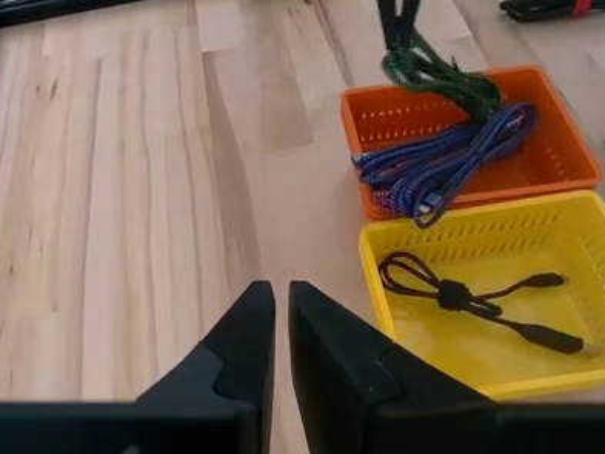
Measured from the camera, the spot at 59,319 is 0.371 m away.
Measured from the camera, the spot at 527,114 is 0.394 m away.
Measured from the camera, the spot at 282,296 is 0.382 m away.
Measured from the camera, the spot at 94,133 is 0.472 m away.
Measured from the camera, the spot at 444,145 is 0.368 m away.
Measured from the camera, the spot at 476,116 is 0.383 m away.
